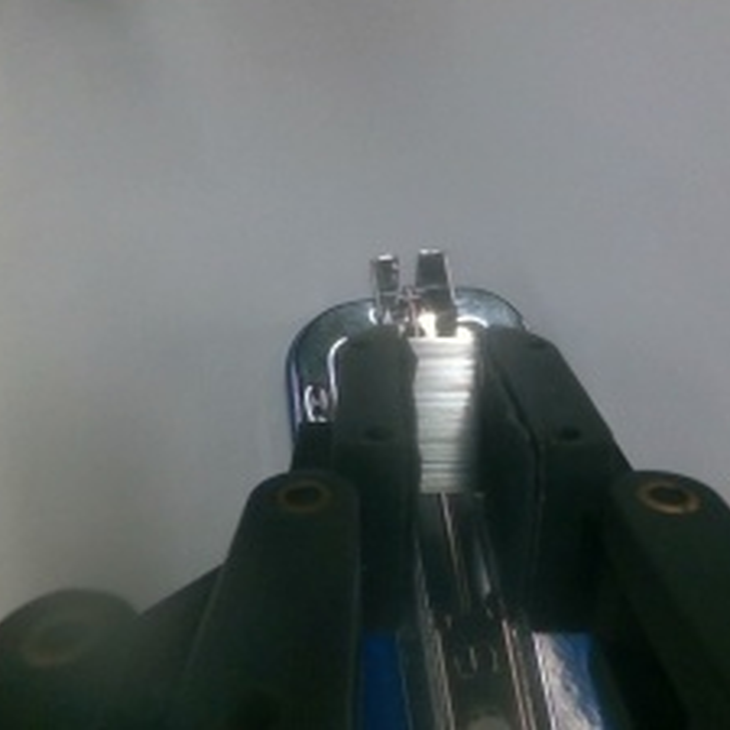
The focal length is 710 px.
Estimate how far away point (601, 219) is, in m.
0.185
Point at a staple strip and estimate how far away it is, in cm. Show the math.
Location: (442, 416)
Edge pixels: (442, 339), (442, 491)
Apparent size = 491 - 339 = 152 px
Actual size ≈ 2.3 cm
Distance from the camera = focal length × actual size / apparent size = 710 × 2.3 / 152 = 10.7 cm
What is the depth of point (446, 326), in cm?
11.2
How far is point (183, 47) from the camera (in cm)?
21.4
